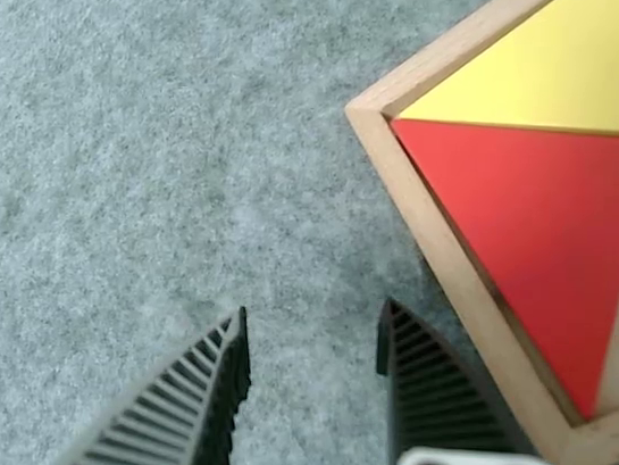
> How much distance lies between the surface at (77,297) and the surface at (98,38), point to point?
a: 0.126 m b: 0.473 m c: 0.065 m d: 0.244 m
a
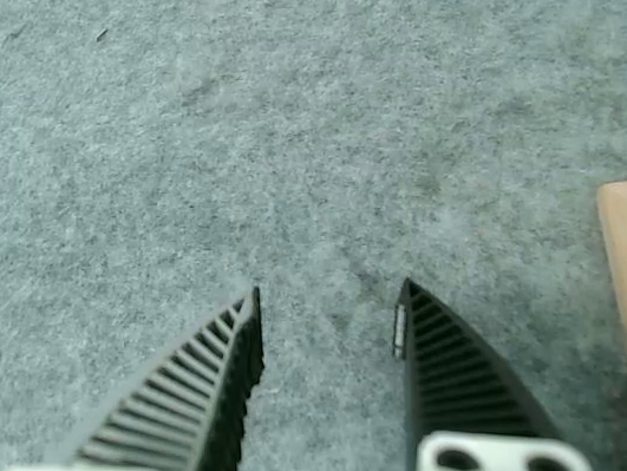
> How much distance lies between the surface at (131,410) and the surface at (46,0), point to point?
a: 0.512 m b: 1.449 m c: 0.861 m d: 0.304 m
d
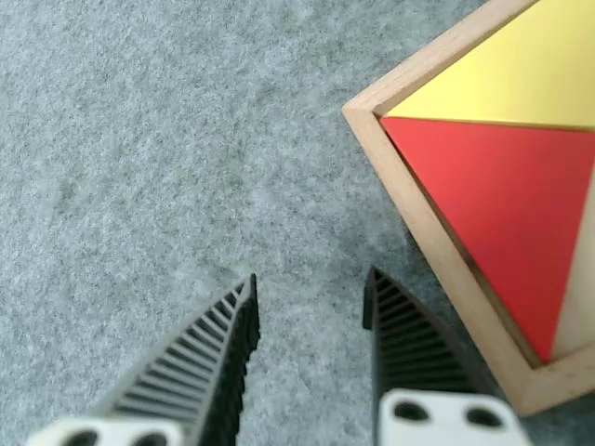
> How much distance lies between the surface at (133,163) and the surface at (519,375), point to point?
a: 0.103 m b: 0.808 m c: 0.406 m d: 0.204 m
d
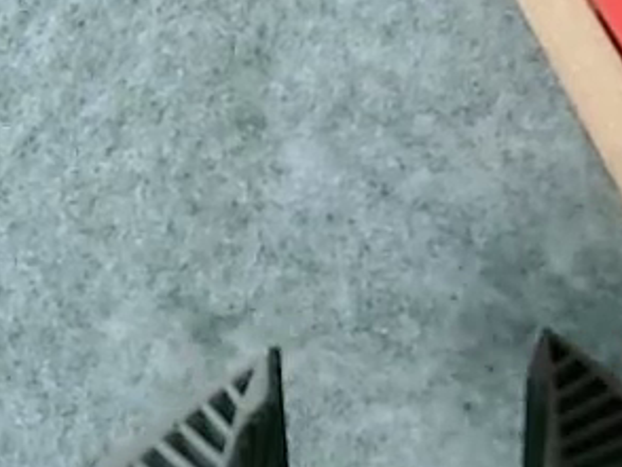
> How much distance lies between the surface at (455,438) and the surface at (37,125), point to point?
a: 0.126 m b: 0.019 m c: 0.035 m d: 0.067 m
a
